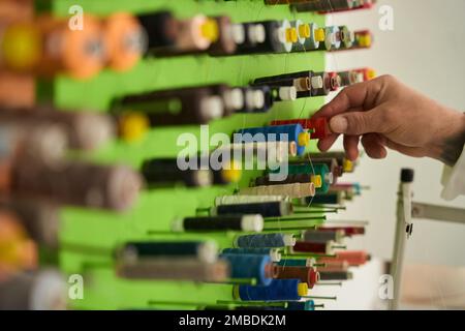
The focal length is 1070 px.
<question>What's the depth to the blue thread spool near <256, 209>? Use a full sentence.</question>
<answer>Measured from the camera, the blue thread spool near <256, 209> is 3.7 ft away.</answer>
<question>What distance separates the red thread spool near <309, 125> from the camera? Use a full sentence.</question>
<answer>The range from the camera to the red thread spool near <309, 125> is 4.2 ft.</answer>
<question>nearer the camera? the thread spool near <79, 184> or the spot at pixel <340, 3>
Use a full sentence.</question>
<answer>The nearer to the camera, of the thread spool near <79, 184> and the spot at pixel <340, 3>, is the thread spool near <79, 184>.</answer>
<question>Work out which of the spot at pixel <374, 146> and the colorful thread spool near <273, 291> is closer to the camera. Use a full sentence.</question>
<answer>Out of the spot at pixel <374, 146> and the colorful thread spool near <273, 291>, closest to the camera is the colorful thread spool near <273, 291>.</answer>
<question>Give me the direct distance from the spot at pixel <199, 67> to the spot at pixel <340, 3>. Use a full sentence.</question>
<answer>The 3D distance between the spot at pixel <199, 67> and the spot at pixel <340, 3> comes to 1.1 ft.</answer>
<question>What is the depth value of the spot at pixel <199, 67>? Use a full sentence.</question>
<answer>The spot at pixel <199, 67> lies at roughly 3.7 ft from the camera.</answer>
